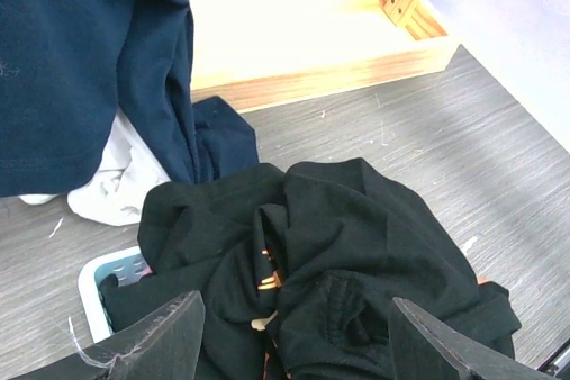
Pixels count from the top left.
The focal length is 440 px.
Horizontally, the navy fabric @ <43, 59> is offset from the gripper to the left.
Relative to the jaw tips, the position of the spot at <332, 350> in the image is lower.
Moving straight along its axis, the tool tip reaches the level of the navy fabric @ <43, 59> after 4.9 in.
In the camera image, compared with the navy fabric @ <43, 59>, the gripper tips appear lower.
